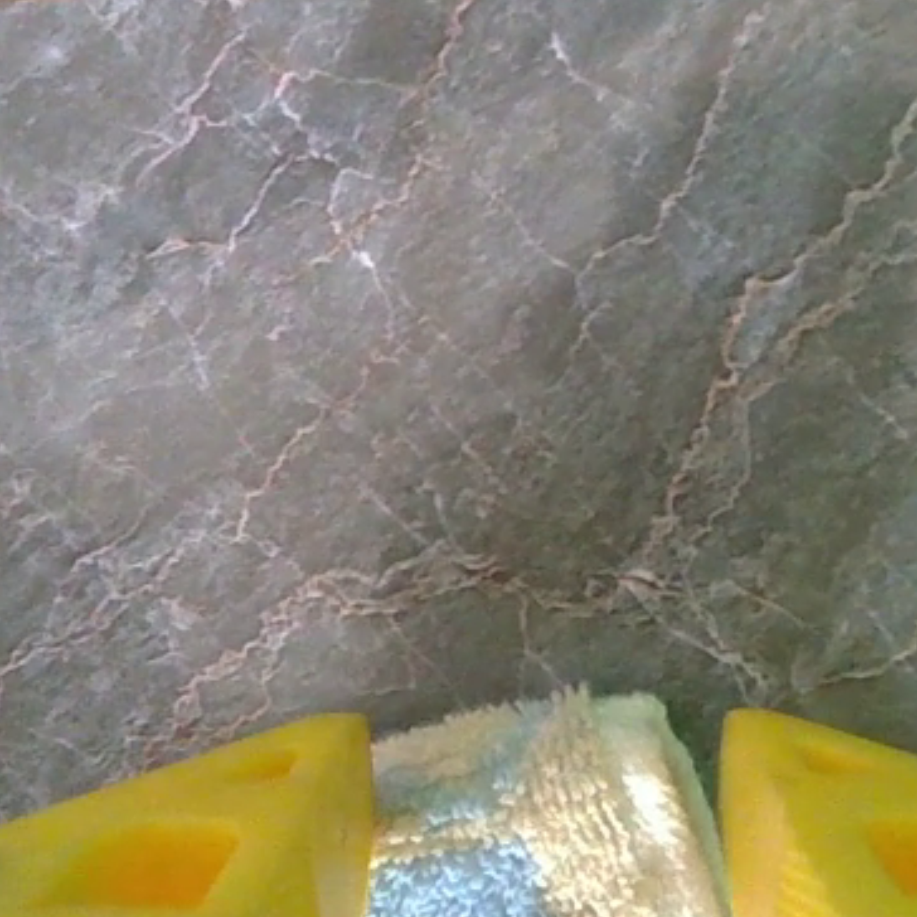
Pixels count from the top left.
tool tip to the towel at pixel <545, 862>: 1.6 centimeters
